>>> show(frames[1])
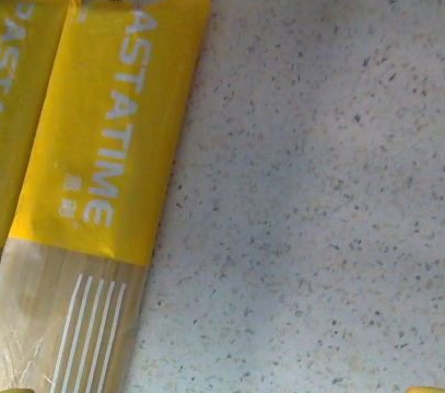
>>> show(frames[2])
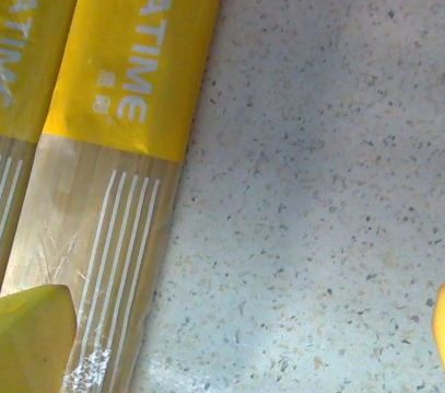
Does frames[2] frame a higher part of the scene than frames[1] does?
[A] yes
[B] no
[B] no

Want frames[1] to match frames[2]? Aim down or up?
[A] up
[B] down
[B] down

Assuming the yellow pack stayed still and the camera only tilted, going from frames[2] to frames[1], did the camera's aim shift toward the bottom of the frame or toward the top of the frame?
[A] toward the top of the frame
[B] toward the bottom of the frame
[A] toward the top of the frame

